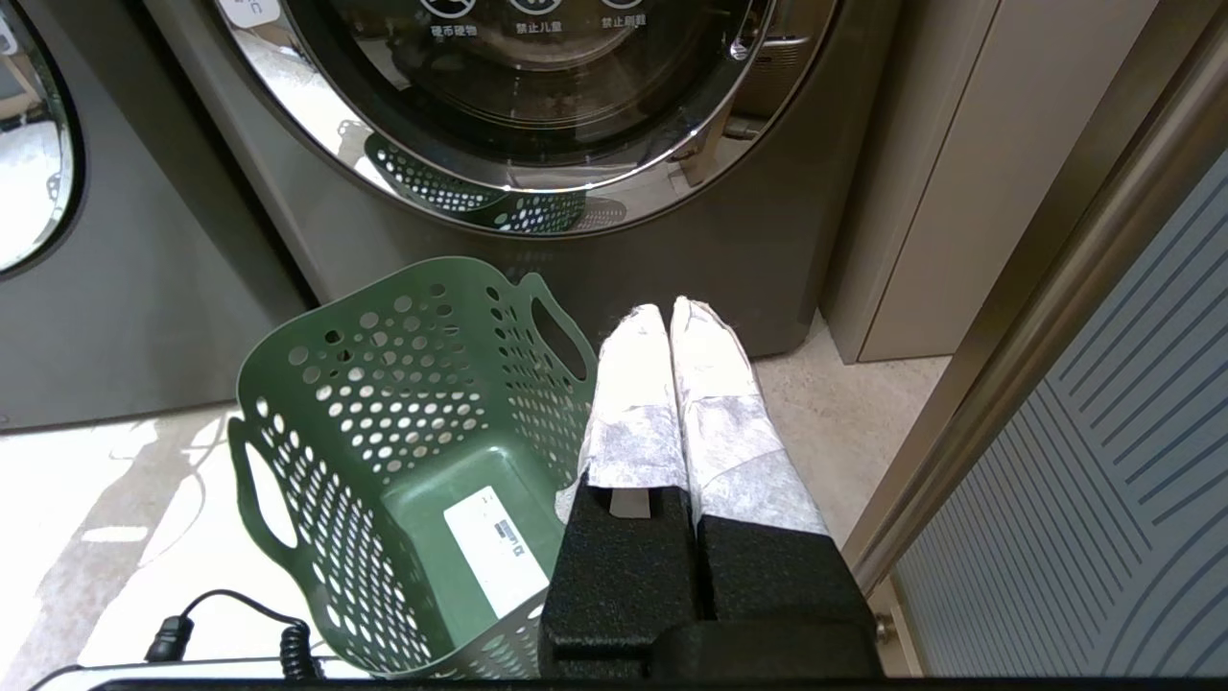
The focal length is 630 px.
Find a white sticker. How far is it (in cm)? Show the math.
Pixel: (494, 546)
Edge pixels: (470, 565), (521, 535)
Size in the image = √((521 - 470)² + (565 - 535)²) = 59 px
Actual size ≈ 6.8 cm
Distance from the camera = focal length · actual size / size in the image = 630 · 6.8 / 59 = 72.6 cm
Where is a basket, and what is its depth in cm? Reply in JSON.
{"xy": [383, 403], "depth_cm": 71.6}
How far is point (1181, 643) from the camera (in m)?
0.290
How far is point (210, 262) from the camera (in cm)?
71.5
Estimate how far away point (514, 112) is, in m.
0.575
